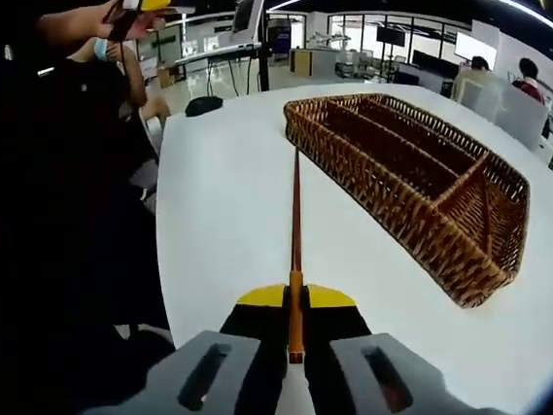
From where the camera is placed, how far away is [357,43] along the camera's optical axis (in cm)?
393.8

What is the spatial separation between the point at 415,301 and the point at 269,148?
262 millimetres

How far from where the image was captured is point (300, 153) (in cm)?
27.4

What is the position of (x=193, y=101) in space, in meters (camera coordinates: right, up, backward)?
(-0.209, 0.256, -0.427)

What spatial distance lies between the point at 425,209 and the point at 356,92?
1.756 feet

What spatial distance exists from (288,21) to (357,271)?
263.88 inches

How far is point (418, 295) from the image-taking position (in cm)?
12.4

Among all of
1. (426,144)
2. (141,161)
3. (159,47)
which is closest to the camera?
(426,144)

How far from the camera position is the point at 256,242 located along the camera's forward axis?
175mm

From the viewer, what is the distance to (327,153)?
0.732 feet

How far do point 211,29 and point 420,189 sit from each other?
6.41 meters

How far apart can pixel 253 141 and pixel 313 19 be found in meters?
6.62

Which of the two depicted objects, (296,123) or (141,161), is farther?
(141,161)

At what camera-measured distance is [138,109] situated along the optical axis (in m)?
0.67

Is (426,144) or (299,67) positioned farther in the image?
(299,67)

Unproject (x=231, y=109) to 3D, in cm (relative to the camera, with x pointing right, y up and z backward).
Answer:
(-11.0, 23.0, -43.9)

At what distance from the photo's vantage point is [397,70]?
3.04m

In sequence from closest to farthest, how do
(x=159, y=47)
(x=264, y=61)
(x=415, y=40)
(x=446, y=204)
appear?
(x=446, y=204) < (x=264, y=61) < (x=415, y=40) < (x=159, y=47)

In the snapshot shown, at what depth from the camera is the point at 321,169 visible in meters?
0.24

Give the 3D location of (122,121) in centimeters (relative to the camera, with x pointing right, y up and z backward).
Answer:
(-66.5, 34.7, -63.1)

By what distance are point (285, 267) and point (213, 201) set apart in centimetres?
10.9

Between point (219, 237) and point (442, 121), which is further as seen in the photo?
point (442, 121)

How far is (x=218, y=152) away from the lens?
0.29m
